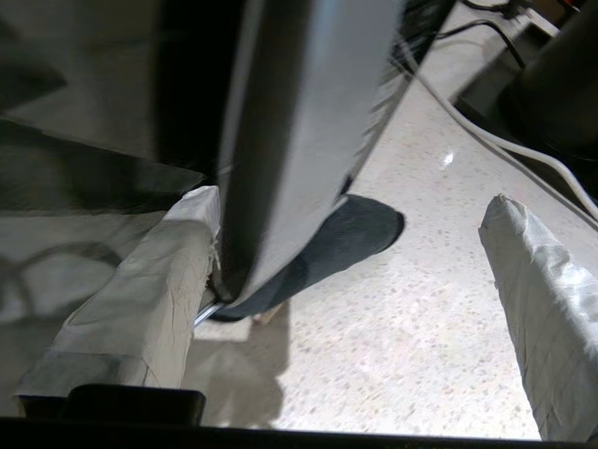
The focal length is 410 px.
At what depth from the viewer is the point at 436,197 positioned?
1.154 feet

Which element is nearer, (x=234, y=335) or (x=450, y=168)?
(x=234, y=335)

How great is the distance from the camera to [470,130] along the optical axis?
40.1 centimetres

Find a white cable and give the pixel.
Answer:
(561, 171)

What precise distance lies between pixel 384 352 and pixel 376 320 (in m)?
0.023

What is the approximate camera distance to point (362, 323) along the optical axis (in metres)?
0.279

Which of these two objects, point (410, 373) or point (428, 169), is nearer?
point (410, 373)

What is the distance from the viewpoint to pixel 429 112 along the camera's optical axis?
40.8 cm

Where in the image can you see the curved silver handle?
[298, 123]

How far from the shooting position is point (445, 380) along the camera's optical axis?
0.879 ft

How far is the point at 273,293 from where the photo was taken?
0.260 m

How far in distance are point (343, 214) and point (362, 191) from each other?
0.160 feet

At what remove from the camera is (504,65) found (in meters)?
0.447

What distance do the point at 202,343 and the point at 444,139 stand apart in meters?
0.292

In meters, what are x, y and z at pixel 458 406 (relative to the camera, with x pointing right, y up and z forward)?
(0.105, -0.120, 0.261)

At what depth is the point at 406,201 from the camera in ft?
1.126

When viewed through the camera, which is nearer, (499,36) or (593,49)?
(593,49)

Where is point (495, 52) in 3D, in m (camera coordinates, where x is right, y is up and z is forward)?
(0.231, 0.202, 0.466)

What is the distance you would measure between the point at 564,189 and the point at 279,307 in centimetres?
31.1
